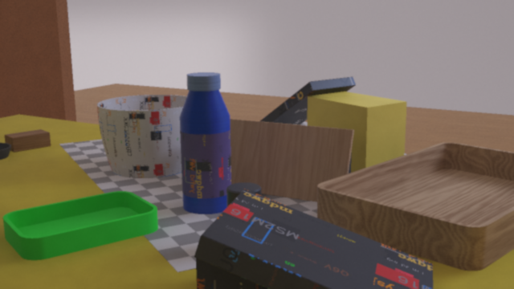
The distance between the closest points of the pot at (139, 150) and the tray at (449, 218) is 19.6 cm.
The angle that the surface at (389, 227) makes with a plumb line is 0 degrees.
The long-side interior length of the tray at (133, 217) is 10.6 cm.
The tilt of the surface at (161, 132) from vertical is 5 degrees.
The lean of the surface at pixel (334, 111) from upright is 0 degrees.
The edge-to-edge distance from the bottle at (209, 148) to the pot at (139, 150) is 8.0 cm.
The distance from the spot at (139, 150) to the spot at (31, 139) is 22.4 cm.
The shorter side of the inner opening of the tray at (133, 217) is 6.8 cm.
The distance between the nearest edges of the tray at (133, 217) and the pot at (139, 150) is 9.4 cm.
